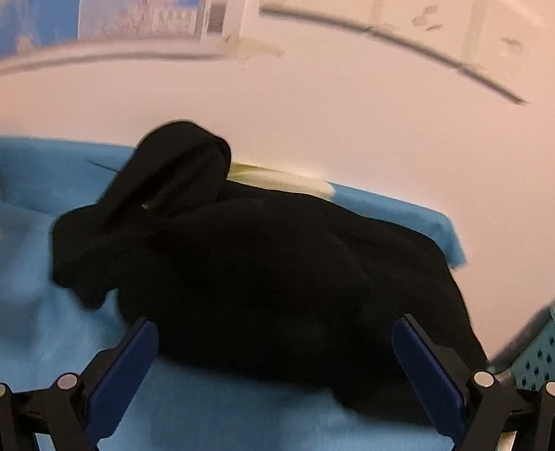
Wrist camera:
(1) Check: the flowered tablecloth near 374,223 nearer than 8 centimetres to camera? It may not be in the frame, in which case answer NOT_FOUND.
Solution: NOT_FOUND
(2) Estimate the distance from the camera to pixel 395,60. (in cm) Say it as you would aloud.
Solution: Nineteen centimetres.
(3) hey which is further back, pixel 350,214 or the black garment near 273,283
It may not be in the frame, in which case answer NOT_FOUND.
Solution: Pixel 350,214.
